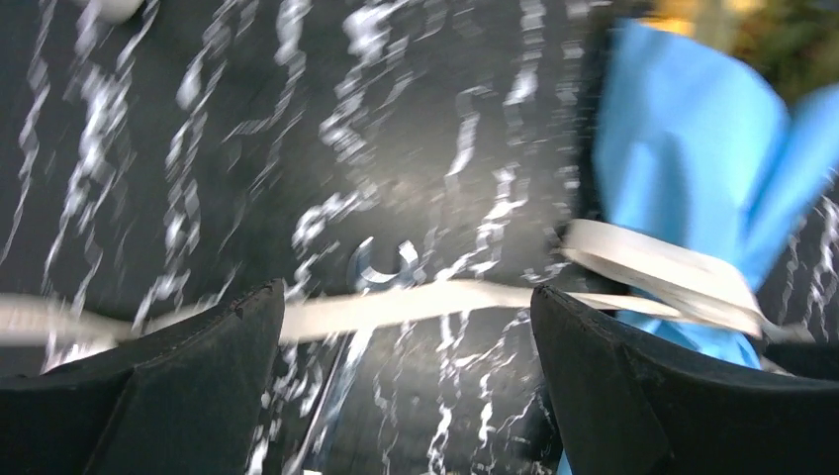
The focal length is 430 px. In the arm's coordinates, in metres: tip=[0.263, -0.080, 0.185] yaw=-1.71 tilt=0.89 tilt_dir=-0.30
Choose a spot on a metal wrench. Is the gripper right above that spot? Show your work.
Metal wrench: pixel (368, 281)
Where the gripper would land: (364, 264)
Gap right in the picture ≈ 0.003 m
Gap up in the picture ≈ -0.013 m
Picture right, in the arm's axes = (cos(yaw), sin(yaw)) = (cos(-1.71), sin(-1.71)) = (-0.139, -0.990)
Picture up, in the arm's axes = (-sin(yaw), cos(yaw)) = (0.990, -0.139)
Move = gap right * picture right + gap up * picture up = 0.003 * (-0.139, -0.990) + (-0.013) * (0.990, -0.139) = (-0.013, -0.001) m
New position = tip + move = (0.263, -0.080) + (-0.013, -0.001) = (0.250, -0.081) m
Length of the move = sqrt((-0.013)^2 + (-0.001)^2) = 0.013 m
Lined up (within 0.02 m)? 0.013 < 0.02, so yes
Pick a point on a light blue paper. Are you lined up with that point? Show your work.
Light blue paper: pixel (711, 167)
Where the gripper would land: (364, 264)
Gap right in the picture ≈ 0.213 m
Gap up in the picture ≈ 0.065 m
Picture right, in the arm's axes = (cos(yaw), sin(yaw)) = (cos(-1.71), sin(-1.71)) = (-0.139, -0.990)
Picture up, in the arm's axes = (-sin(yaw), cos(yaw)) = (0.990, -0.139)
Move = gap right * picture right + gap up * picture up = 0.213 * (-0.139, -0.990) + 0.065 * (0.990, -0.139) = (0.035, -0.220) m
New position = tip + move = (0.263, -0.080) + (0.035, -0.220) = (0.298, -0.300) m
Length of the move = sqrt(0.035^2 + (-0.220)^2) = 0.223 m
Lined up (within 0.02 m)? 0.223 >= 0.02, so no
